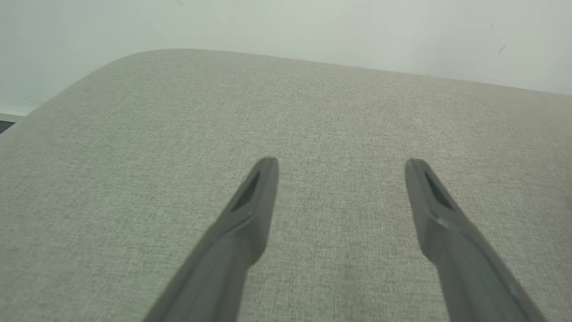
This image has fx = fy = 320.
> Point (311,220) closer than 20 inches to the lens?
yep
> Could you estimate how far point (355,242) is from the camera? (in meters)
0.181 meters
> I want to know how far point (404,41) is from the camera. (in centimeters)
53.1 centimeters
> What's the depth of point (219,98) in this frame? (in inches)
12.2 inches
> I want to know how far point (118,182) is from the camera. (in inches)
8.9 inches
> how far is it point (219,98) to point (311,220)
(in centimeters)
17.1 centimeters
